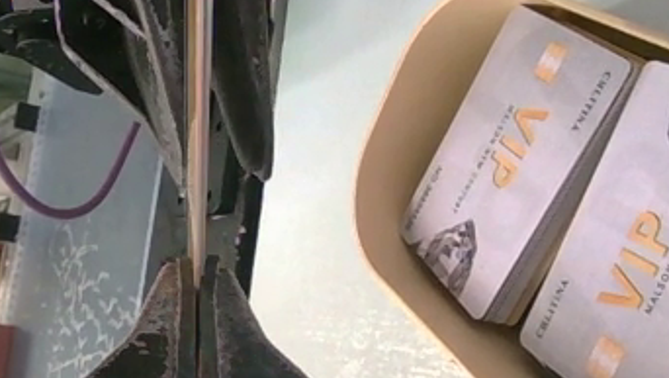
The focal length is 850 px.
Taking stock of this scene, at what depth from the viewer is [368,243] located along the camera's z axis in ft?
0.948

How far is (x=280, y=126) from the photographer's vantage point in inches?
17.49

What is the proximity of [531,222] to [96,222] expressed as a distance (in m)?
0.470

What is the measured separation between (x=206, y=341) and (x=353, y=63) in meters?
0.304

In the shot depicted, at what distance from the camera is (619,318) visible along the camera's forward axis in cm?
22.7

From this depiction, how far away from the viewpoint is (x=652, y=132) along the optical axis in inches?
9.02

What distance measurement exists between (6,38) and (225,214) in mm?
152

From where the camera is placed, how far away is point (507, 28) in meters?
0.276

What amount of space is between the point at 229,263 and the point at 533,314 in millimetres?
238

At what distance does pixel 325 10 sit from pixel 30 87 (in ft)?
2.096

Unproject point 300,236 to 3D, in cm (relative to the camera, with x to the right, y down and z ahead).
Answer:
(-1.8, 2.2, 40.6)

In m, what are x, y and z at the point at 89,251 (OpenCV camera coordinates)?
(-0.197, 0.050, 0.652)

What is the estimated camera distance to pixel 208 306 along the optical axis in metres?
0.120

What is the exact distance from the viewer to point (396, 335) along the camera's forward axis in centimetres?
33.4

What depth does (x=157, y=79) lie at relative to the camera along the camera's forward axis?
0.187m

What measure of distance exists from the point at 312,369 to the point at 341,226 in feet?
0.212

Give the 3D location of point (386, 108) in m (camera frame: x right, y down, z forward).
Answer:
(0.016, -0.027, 0.292)

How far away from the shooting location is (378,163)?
0.974 ft
